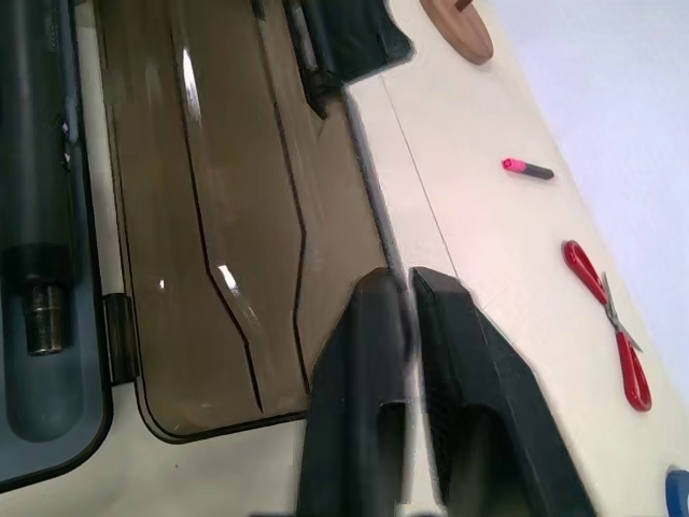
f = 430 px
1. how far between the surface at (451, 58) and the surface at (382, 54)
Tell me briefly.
41.4 cm or so.
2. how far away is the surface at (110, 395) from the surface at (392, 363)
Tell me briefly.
Roughly 10.0 cm.
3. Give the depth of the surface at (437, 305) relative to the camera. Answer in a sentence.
Its depth is about 7.6 cm.
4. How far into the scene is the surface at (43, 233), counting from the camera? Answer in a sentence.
It's 12.0 cm away.
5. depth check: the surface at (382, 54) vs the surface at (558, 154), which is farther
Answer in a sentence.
The surface at (558, 154) is farther.
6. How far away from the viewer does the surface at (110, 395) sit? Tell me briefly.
About 12.5 cm.
